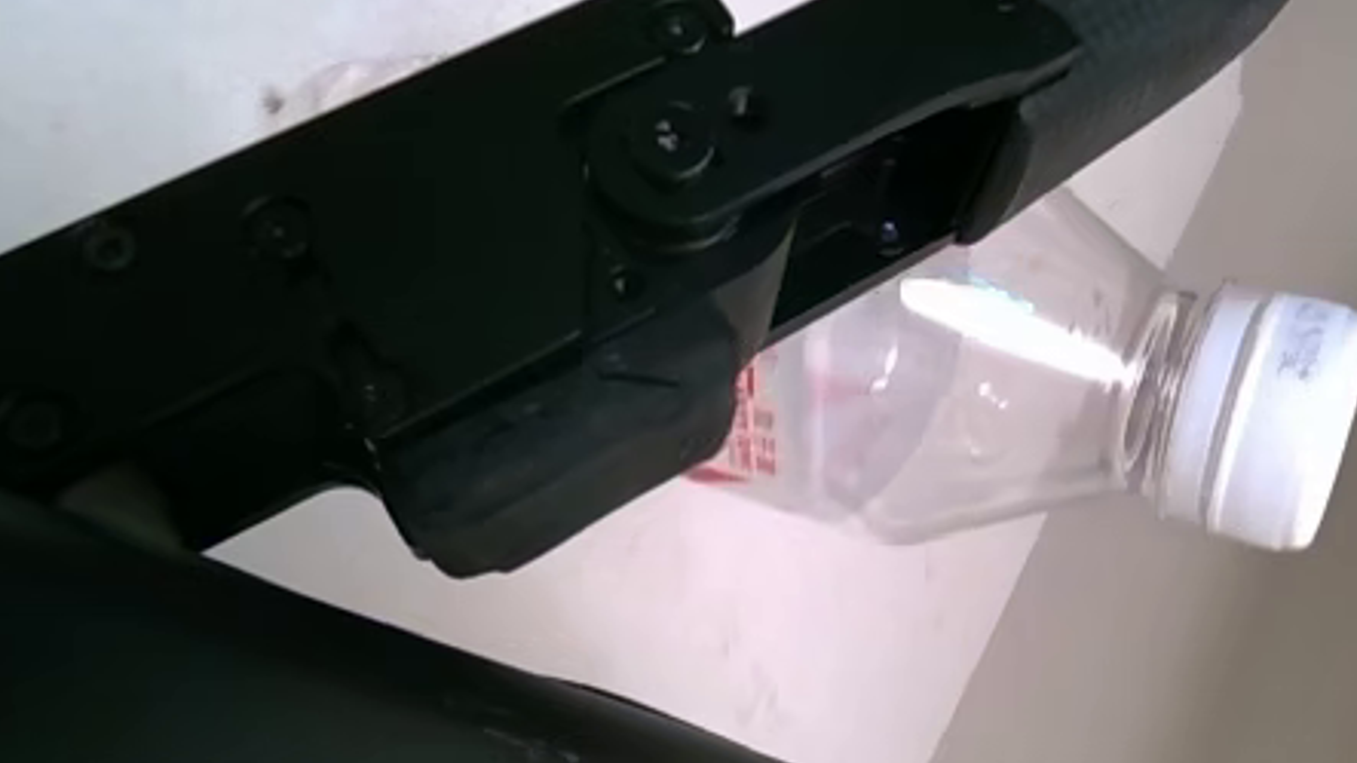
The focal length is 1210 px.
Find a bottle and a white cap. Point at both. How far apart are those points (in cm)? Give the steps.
Bottle: pixel (1033, 372), depth ≈ 15.2 cm
White cap: pixel (1278, 366), depth ≈ 14.2 cm
Gap in the image plane ≈ 2.7 cm
Depth gap = 15.2 − 14.2 = 1.0 cm
Distance = √(gap in the image plane² + depth gap²) = √(2.7² + 1.0²) = 2.9 cm
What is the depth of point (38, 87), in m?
0.165
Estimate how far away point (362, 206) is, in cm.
7.7
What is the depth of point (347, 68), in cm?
20.9
